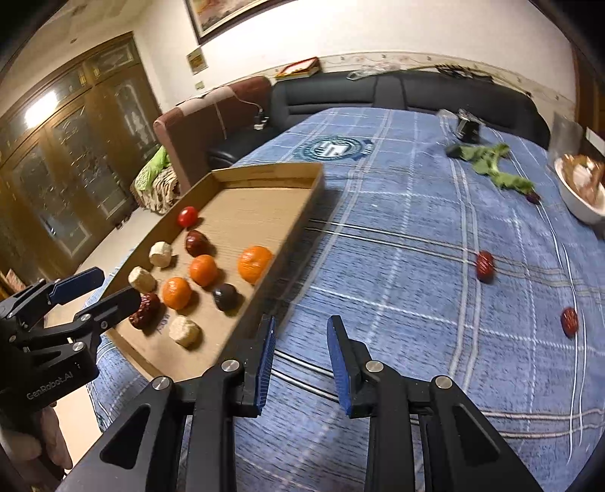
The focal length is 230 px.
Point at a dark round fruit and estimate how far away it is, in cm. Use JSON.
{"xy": [225, 294], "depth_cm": 19.8}
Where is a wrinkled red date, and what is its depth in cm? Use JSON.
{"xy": [484, 258], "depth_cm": 16.6}
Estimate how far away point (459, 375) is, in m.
0.124
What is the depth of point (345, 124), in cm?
50.5
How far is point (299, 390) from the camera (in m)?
0.149
